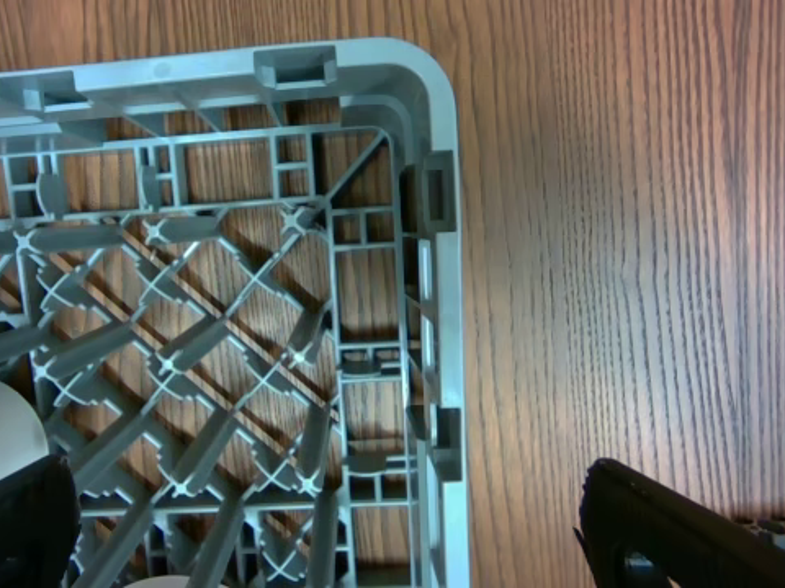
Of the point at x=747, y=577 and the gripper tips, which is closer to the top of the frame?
the gripper tips
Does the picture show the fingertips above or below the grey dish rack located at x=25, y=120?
below
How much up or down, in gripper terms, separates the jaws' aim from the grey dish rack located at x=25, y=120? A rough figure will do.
0.04 m up
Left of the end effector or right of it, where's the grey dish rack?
left
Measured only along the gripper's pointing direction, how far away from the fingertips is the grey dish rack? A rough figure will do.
~0.17 m
